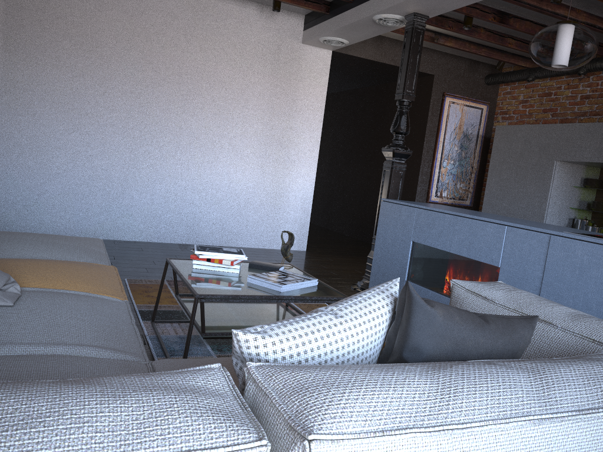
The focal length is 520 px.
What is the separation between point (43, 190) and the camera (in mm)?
5184

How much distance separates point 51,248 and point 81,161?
2.66 meters

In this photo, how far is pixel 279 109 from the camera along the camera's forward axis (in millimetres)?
6028

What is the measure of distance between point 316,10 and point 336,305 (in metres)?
4.85

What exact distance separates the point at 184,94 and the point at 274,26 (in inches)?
50.9

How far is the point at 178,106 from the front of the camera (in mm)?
5575

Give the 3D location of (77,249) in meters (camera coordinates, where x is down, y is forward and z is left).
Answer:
(0.11, 2.98, 1.28)

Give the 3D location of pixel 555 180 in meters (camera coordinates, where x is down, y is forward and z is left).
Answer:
(-0.52, 5.54, -2.69)

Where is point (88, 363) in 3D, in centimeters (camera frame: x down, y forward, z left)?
(37, 143, 58)

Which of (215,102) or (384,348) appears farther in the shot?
(215,102)

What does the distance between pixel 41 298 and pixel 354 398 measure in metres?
1.46

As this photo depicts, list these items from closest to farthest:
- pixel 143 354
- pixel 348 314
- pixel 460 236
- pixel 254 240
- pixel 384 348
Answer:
pixel 348 314 → pixel 384 348 → pixel 143 354 → pixel 460 236 → pixel 254 240

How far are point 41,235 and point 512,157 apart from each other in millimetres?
5015

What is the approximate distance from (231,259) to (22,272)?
980 millimetres

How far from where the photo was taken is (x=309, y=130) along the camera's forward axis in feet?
20.4

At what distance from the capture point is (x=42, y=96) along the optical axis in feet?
16.6

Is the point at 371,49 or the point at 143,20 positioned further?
the point at 371,49

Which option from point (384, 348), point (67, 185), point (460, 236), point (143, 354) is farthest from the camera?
point (67, 185)

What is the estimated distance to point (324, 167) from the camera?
9.53m

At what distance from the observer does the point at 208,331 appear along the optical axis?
242 centimetres

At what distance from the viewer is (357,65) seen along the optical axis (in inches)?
269

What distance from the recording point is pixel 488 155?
7.35 m

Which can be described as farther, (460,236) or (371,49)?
(371,49)
